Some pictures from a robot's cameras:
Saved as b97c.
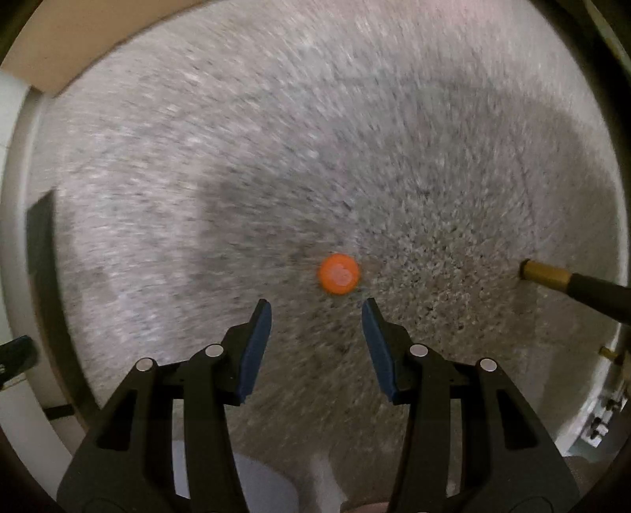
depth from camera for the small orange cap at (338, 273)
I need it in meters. The camera is 0.184 m from the small orange cap at (338, 273).
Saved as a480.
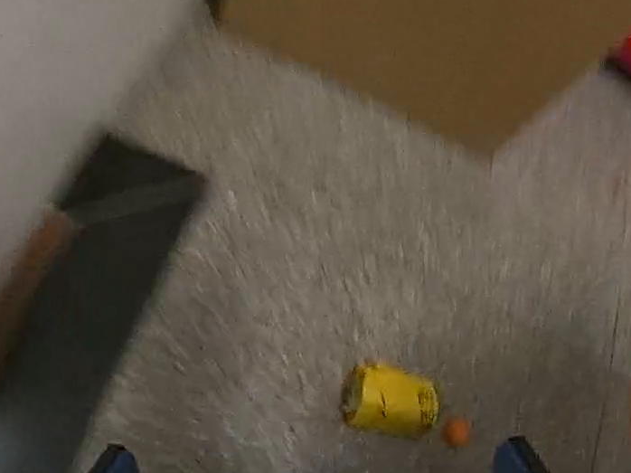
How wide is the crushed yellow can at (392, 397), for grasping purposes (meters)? I'd say 0.073 m.
